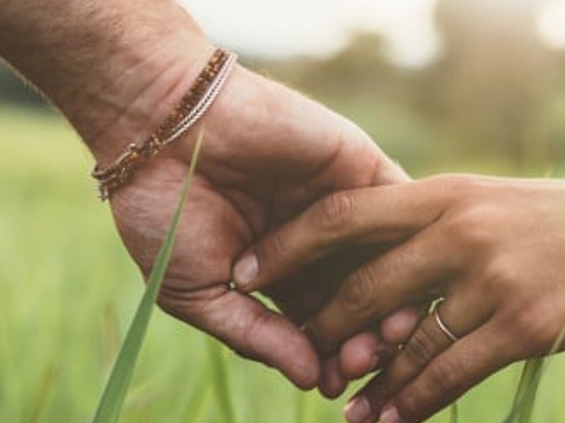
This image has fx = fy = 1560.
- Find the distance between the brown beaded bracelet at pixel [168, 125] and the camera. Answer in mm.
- Roughly 633 mm.
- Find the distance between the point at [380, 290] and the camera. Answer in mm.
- Roughly 634 mm.
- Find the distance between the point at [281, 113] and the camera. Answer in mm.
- Roughly 646 mm.
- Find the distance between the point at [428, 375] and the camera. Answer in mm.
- Roughly 622 mm.
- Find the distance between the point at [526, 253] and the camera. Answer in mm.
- Roughly 601 mm.
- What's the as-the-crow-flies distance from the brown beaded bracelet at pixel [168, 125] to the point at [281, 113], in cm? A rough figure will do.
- roughly 5 cm
